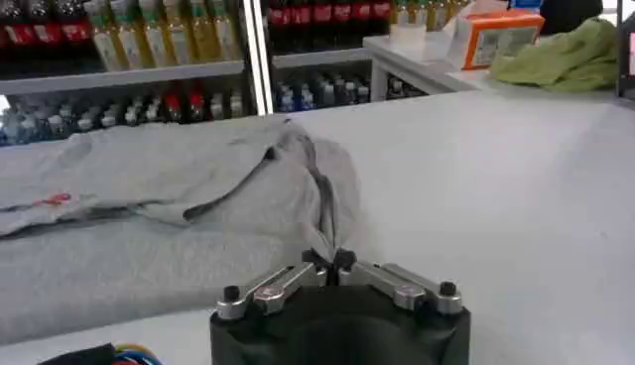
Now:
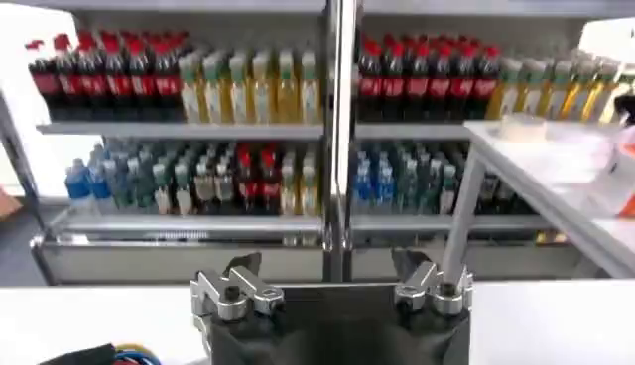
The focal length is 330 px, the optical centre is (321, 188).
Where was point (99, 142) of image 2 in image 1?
[8, 108]
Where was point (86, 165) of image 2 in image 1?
[2, 129]
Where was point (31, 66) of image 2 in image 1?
out of view
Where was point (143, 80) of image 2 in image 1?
[47, 27]
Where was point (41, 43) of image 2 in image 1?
out of view
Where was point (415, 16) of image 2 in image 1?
out of view
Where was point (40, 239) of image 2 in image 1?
out of view
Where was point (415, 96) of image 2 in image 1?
[321, 22]
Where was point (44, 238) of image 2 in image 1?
out of view
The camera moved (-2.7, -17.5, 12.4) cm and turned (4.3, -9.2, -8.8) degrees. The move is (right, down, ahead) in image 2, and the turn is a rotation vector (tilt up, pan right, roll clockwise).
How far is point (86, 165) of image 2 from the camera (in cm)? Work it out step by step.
Match in image 1: (2, 129)
Lens distortion: small
Without the rotation = (2, 129) rotated by (-4.3, 9.2, 8.8) degrees = (103, 122)
Shift in y = 122 - 165 = -43 px
Pixels from centre = 122 - 188 = -66 px
Depth = (focal length * move down - pixels from centre * move ahead) / shift = (330 * (-17.5) - (-66) * 12.4) / (-43) = (-5775 - (-818.4)) / (-43) = -4956.6 / (-43) = 115.3 cm
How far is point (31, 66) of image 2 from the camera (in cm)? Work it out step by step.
Match in image 1: out of view, so can't triangulate
Depth ~ 94.8 cm
